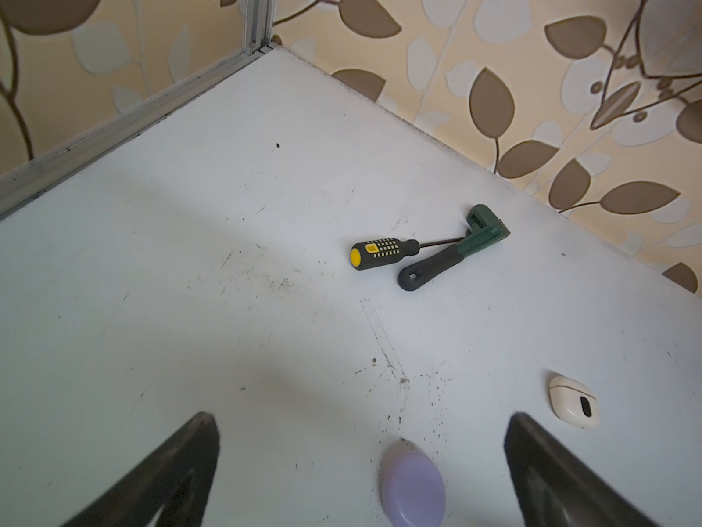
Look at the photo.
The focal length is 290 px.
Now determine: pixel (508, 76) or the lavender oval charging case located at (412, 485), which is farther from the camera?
pixel (508, 76)
